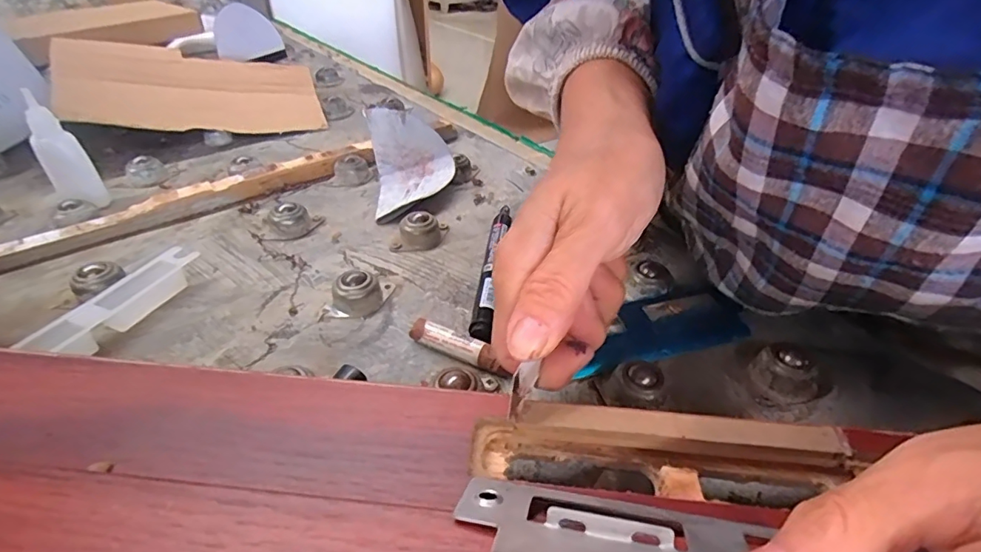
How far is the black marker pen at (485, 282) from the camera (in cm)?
31.4
